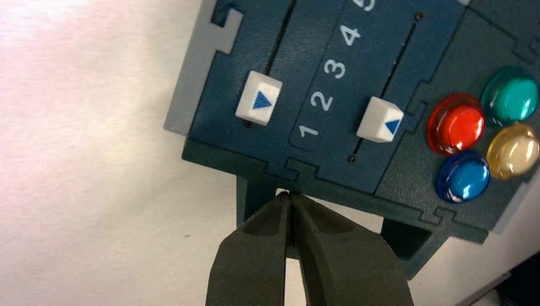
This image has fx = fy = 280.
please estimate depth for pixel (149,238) approximately 20.7 centimetres
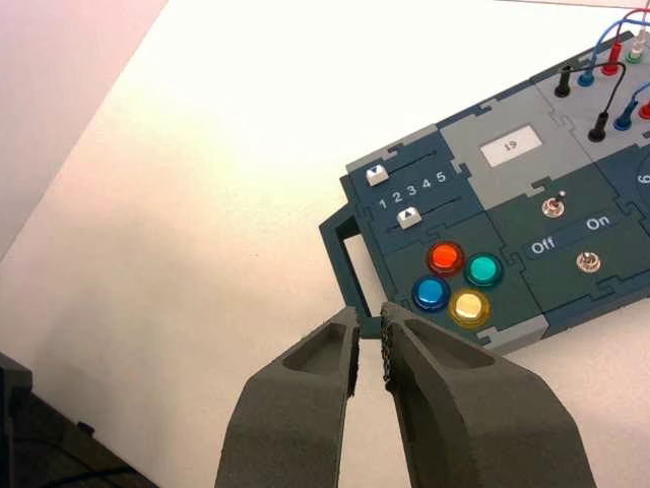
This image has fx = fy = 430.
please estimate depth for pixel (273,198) approximately 56.7 centimetres
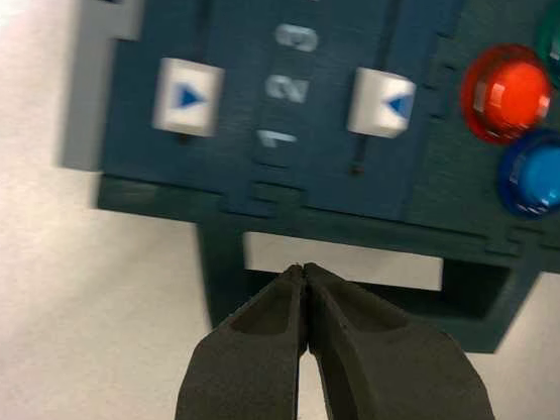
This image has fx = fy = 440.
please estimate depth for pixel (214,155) approximately 11.9 centimetres
